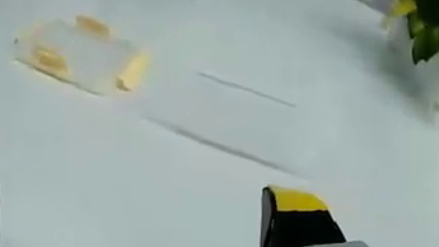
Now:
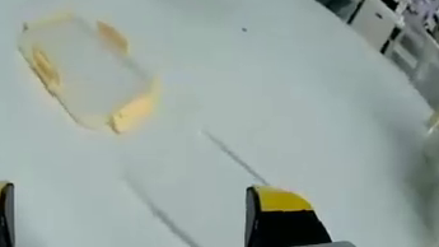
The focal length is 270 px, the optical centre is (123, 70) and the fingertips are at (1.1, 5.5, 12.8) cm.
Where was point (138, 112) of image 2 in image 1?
[137, 72]
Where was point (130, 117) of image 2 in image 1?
[133, 77]
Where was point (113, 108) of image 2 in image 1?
[117, 74]
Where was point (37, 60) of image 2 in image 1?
[40, 58]
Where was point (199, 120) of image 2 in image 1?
[188, 66]
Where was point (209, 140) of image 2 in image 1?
[205, 78]
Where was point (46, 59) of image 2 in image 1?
[50, 52]
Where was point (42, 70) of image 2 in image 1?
[47, 65]
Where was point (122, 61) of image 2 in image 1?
[109, 41]
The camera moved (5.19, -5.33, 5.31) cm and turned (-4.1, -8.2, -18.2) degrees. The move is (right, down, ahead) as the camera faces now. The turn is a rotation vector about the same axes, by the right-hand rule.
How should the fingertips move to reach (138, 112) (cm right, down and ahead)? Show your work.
In image 1: (137, 72)
Lens distortion: small
Without the rotation = (137, 72) rotated by (4.1, 8.2, 18.2) degrees = (177, 63)
Parallax in y = 63 - 112 = -49 px
Pixels from centre = 63 - 70 = -7 px
Depth = (focal length * move down - pixels from centre * move ahead) / parallax = (270 * (-5.33) - (-7) * 5.31) / (-49) = (-1439.1 - (-37.17)) / (-49) = -1401.93 / (-49) = 28.6 cm
Right of the camera = (x - centre x) * depth / focal length = (138 - 123) * 28.6 / 270 = 1.6 cm
Down from the camera = (y - centre y) * depth / focal length = (112 - 70) * 28.6 / 270 = 4.4 cm
From the fingertips = (right, down, depth) - fingertips = (1.6, 4.4, 28.6) - (1.1, 5.5, 12.8) = (0.5, -1.1, 15.8) cm
Between the fingers? no
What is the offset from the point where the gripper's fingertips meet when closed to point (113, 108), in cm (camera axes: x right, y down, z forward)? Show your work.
In image 1: (117, 74)
Lens distortion: small
Without the rotation = (117, 74) rotated by (4.1, 8.2, 18.2) degrees = (157, 59)
Parallax in y = 59 - 108 = -49 px
Pixels from centre = 59 - 70 = -11 px
Depth = (focal length * move down - pixels from centre * move ahead) / parallax = (270 * (-5.33) - (-11) * 5.31) / (-49) = (-1439.1 - (-58.41)) / (-49) = -1380.69 / (-49) = 28.2 cm
Right of the camera = (x - centre x) * depth / focal length = (113 - 123) * 28.2 / 270 = -1.0 cm
Down from the camera = (y - centre y) * depth / focal length = (108 - 70) * 28.2 / 270 = 4.0 cm
From the fingertips = (right, down, depth) - fingertips = (-1.0, 4.0, 28.2) - (1.1, 5.5, 12.8) = (-2.1, -1.5, 15.4) cm
Between the fingers? no
